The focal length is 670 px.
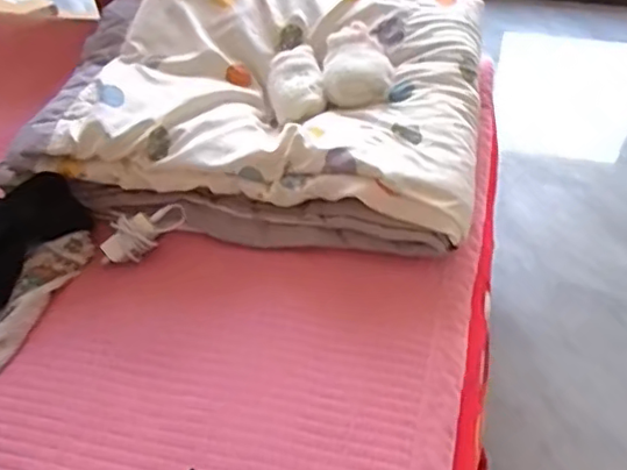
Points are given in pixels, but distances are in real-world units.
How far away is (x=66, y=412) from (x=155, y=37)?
1.619ft

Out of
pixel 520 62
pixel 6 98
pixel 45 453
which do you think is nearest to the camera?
pixel 45 453

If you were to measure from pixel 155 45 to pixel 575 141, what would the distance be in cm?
197.2

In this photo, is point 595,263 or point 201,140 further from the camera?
point 595,263

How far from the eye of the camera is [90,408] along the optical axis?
27.37 inches

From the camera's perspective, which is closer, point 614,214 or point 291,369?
point 291,369

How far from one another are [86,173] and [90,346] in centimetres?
19.6

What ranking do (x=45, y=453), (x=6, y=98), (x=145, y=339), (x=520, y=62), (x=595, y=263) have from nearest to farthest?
(x=45, y=453)
(x=145, y=339)
(x=6, y=98)
(x=595, y=263)
(x=520, y=62)

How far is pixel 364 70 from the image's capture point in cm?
83.8

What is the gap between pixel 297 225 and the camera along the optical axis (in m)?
0.778

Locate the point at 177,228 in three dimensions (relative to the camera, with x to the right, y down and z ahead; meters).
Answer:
(-0.161, -0.008, 0.818)

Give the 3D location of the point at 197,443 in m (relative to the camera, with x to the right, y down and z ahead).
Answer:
(-0.110, 0.200, 0.666)

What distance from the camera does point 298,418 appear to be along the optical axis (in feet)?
2.204

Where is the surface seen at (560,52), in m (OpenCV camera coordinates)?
(0.851, -0.629, 2.229)

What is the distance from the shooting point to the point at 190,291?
0.787 metres

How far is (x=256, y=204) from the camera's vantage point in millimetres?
792

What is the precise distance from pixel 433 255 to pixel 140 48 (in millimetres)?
478

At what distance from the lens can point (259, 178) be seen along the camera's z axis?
0.762 m

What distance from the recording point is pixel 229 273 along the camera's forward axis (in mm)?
794

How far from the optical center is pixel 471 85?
857mm

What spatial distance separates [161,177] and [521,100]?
191.5 centimetres

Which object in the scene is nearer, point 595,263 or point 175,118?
point 175,118

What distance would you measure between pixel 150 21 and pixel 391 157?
0.402 meters
